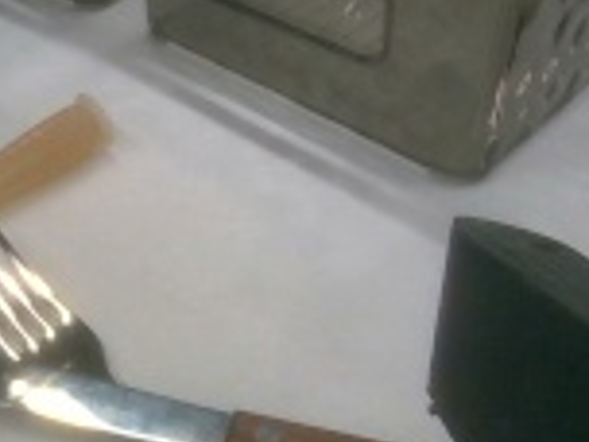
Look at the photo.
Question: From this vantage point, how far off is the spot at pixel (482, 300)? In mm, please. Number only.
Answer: 97

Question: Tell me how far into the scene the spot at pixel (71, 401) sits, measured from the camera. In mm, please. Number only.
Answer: 207

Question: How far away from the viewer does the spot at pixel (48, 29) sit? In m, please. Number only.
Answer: 0.349

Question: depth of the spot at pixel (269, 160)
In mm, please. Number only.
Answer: 288

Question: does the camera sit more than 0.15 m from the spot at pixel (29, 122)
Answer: Yep.

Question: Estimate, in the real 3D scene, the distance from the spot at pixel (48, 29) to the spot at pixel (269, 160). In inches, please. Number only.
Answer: 5.1

